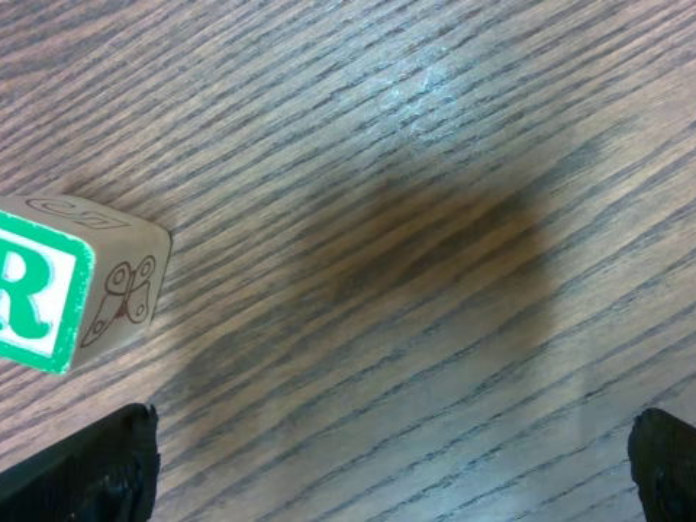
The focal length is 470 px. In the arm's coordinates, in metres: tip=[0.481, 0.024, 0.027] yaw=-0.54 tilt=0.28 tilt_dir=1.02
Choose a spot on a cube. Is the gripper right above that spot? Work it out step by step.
Cube: at (57, 260)
Going straight down, the gripper lands at: (405, 373)
Gap right in the picture ≈ -0.069 m
Gap up in the picture ≈ 0.035 m
Picture right, in the arm's axes = (cos(yaw), sin(yaw)) = (cos(-0.54), sin(-0.54)) = (0.858, -0.514)
Picture up, in the arm's axes = (-sin(yaw), cos(yaw)) = (0.514, 0.858)
Move = gap right × picture right + gap up × picture up = -0.069 × (0.858, -0.514) + 0.035 × (0.514, 0.858) = (-0.041, 0.065) m
New position = tip + move = (0.481, 0.024) + (-0.041, 0.065) = (0.440, 0.089) m
Distance to move = √((-0.041)² + 0.065²) = 0.077 m
Lined up (within 0.02 m)? 0.077 ≥ 0.02, so no
